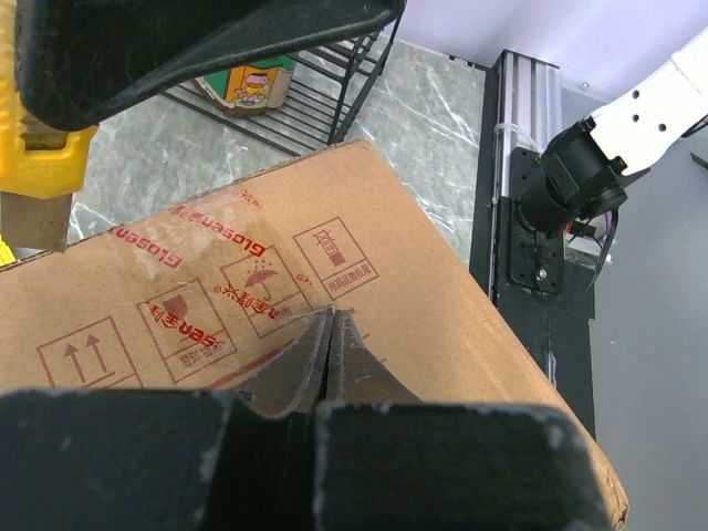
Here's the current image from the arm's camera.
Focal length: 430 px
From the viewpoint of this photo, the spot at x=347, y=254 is 17 centimetres away.
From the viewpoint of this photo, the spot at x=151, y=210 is 43 centimetres away.
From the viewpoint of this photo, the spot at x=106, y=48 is 8 centimetres away.
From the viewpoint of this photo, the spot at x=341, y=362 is 10 centimetres away.
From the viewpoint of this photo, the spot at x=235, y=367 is 14 centimetres away.
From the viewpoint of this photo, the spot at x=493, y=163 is 56 centimetres away.
